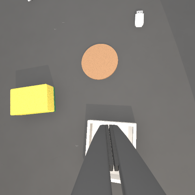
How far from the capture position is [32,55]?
1.224 ft

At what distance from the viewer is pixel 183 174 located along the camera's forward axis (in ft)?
0.873

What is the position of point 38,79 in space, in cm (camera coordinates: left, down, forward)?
(16.3, -5.1, 36.0)

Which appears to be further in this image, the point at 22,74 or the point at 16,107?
the point at 22,74

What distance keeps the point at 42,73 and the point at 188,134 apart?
1.246 ft

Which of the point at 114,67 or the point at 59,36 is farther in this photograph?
the point at 59,36

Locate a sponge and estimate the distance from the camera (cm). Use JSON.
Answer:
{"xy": [32, 100], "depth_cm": 31.0}

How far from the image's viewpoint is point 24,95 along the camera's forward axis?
1.037ft

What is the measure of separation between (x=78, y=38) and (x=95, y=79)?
12.4 centimetres

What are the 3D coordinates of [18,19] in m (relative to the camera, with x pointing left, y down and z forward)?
(0.243, -0.239, 0.400)

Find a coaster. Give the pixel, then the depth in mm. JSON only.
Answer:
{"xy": [99, 61], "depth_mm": 327}

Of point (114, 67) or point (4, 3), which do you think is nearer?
point (114, 67)

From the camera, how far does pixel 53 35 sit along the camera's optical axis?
36.8 cm

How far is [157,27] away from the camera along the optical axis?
0.313m

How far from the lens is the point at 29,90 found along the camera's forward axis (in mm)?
315

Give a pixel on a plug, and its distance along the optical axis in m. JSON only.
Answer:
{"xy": [139, 19], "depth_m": 0.317}

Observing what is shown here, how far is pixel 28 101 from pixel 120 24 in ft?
0.975

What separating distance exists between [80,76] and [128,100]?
0.134 meters

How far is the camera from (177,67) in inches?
11.56

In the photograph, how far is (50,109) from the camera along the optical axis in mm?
315
